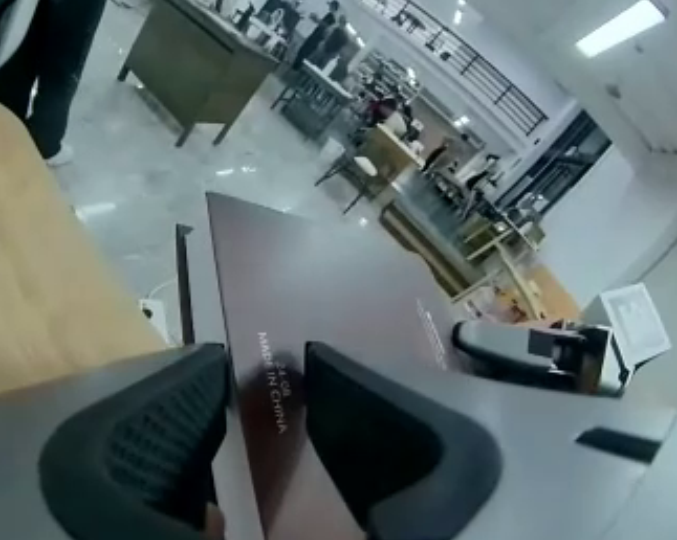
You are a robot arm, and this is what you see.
How far off is the spot at pixel <233, 5> from whoever took this picture in m?
3.58 m

How far off is the spot at pixel <470, 241> from whoever took this picture in m?
5.07 m

How far off is the spot at pixel <455, 275> from whoever took this picture in m?
3.86 m

How far off is the spot at pixel <292, 197> from whoever took this picture in m?
2.45 m

How far off is the spot at pixel <101, 164> from whoever took this picture in m?
1.15 m

How far off is the spot at pixel <112, 178> from whoever took this picture in m?
1.16 m

Tell me how far into the scene the spot at pixel <61, 281> sits, measured from the camera. Report lengths in m.
0.41 m

How far is the spot at pixel <101, 164> located from the spot at pixel <455, 275> in m?
3.72 m

